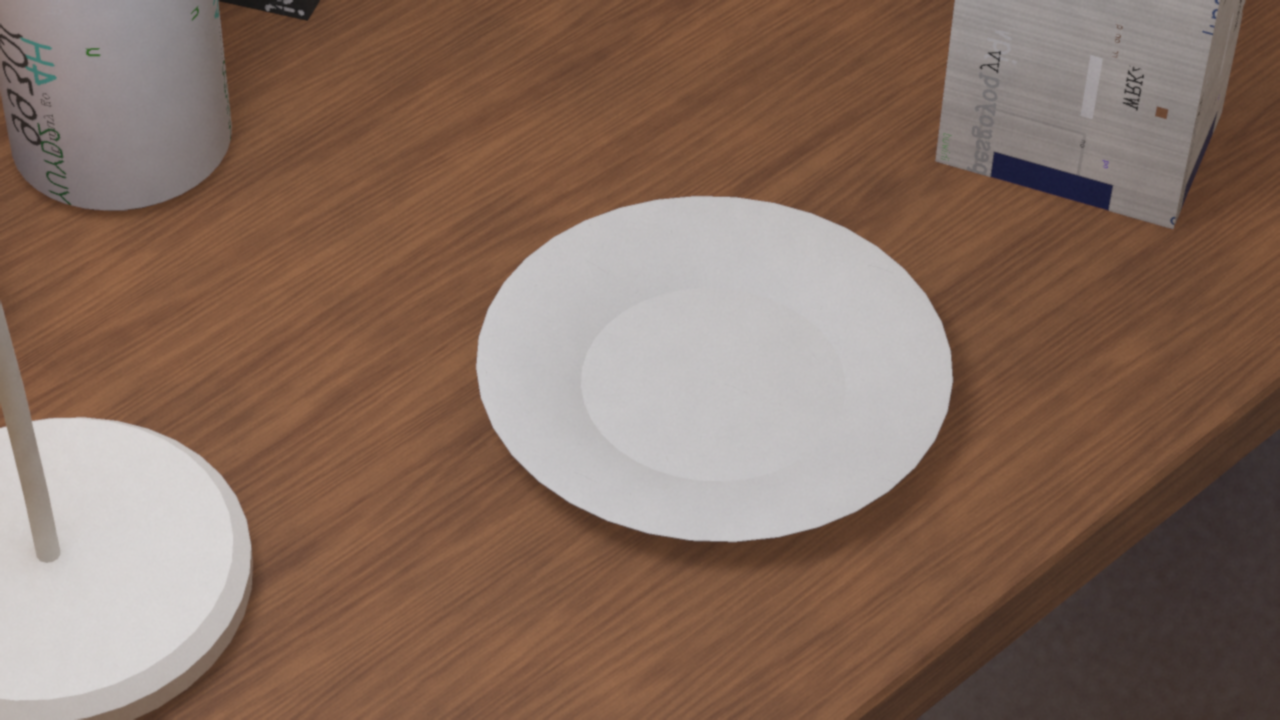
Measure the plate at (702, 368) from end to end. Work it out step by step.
True span ≈ 15.4 cm
Edge pixels: (477, 368), (951, 368)
Span in pixels = 951 - 477 = 474 px
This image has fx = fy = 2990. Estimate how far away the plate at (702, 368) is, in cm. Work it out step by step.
Distance from the camera = focal length * true span / span in pixels = 2990 * 15.4 / 474 = 97.1 cm
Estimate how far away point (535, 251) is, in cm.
100.6
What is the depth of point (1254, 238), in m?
1.037
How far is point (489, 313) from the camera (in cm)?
98.5
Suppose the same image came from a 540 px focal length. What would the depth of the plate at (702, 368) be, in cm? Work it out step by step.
Distance from the camera = focal length * true span / span in pixels = 540 * 15.4 / 474 = 17.5 cm
